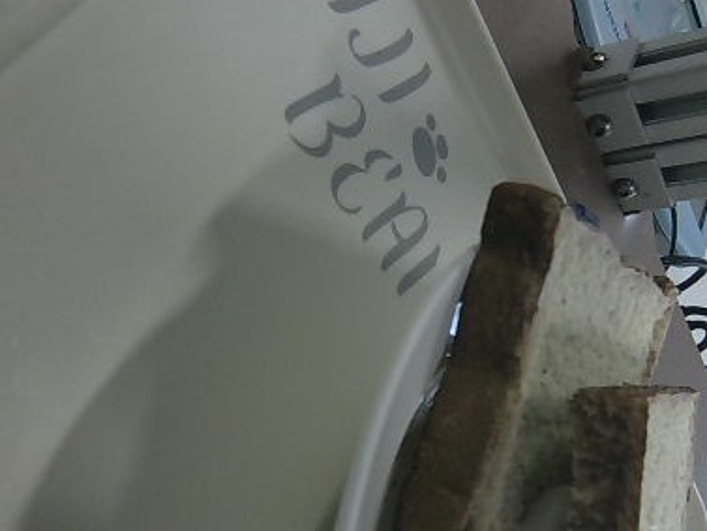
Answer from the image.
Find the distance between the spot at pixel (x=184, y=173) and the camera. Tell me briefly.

Around 191 millimeters.

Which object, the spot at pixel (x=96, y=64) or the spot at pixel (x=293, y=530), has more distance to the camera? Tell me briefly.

Looks like the spot at pixel (x=293, y=530).

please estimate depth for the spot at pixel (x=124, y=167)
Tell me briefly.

179 millimeters.

